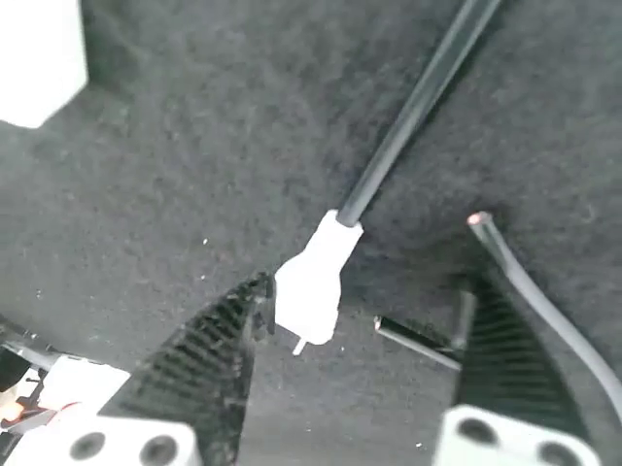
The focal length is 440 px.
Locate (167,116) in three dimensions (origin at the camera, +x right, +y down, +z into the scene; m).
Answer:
(-0.039, -0.030, 0.112)

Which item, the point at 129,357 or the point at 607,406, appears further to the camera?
the point at 129,357

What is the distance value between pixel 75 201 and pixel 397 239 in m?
0.108

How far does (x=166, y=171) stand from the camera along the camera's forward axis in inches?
4.96

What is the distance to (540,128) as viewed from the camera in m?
0.089

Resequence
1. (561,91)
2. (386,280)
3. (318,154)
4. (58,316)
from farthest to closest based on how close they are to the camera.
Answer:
(58,316), (386,280), (318,154), (561,91)

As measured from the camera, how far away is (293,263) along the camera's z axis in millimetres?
133

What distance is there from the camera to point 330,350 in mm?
173

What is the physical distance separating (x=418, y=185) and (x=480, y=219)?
17 mm

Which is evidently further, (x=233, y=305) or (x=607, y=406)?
(x=607, y=406)

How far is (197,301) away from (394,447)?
12.9cm

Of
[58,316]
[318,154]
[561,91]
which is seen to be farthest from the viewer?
[58,316]

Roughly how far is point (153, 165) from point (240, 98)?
0.129 feet

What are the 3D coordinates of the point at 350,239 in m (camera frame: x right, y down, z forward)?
(0.009, 0.002, 0.120)

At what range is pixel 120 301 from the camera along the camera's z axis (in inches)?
7.51

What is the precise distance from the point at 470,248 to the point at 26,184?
144 millimetres

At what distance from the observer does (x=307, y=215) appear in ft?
0.405

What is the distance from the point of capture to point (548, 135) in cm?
8.9

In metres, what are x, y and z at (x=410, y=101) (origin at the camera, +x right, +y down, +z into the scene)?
(0.019, -0.027, 0.090)

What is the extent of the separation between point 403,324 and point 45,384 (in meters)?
0.252

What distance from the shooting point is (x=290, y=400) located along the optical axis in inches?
8.57

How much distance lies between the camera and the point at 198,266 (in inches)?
6.14

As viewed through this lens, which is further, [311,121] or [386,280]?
[386,280]
